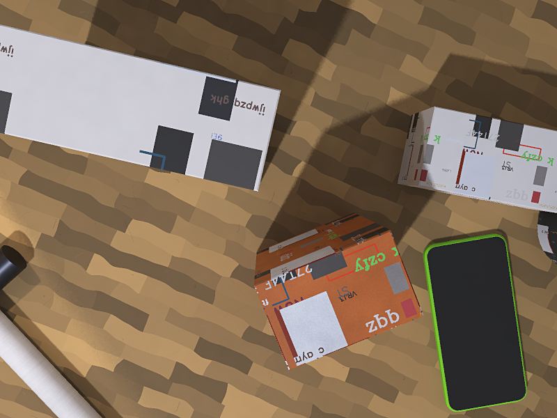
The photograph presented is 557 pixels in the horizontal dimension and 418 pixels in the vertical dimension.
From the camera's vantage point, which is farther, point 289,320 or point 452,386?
point 452,386

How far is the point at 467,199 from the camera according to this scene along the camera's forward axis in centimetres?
52.0

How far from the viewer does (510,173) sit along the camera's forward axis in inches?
17.58

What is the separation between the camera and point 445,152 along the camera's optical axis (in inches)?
17.49

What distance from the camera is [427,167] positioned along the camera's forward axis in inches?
17.51

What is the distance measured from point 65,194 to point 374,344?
0.308m

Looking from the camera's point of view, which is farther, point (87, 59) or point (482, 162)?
point (482, 162)

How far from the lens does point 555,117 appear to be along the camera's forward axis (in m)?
0.517

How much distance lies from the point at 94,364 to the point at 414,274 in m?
0.301

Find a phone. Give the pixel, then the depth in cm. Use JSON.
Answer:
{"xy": [475, 322], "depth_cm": 51.9}

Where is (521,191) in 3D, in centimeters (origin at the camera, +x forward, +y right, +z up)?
(44.8, 18.8, 1.4)

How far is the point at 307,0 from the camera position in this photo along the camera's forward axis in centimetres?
50.4

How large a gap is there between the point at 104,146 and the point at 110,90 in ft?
0.100

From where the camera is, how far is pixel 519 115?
0.516 metres

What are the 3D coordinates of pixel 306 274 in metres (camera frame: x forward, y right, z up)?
(0.366, 0.018, -0.042)

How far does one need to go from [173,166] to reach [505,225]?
0.334 meters

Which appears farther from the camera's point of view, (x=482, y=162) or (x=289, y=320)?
(x=482, y=162)

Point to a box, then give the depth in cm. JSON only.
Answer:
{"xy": [481, 159], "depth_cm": 44.5}

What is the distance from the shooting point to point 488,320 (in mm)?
519
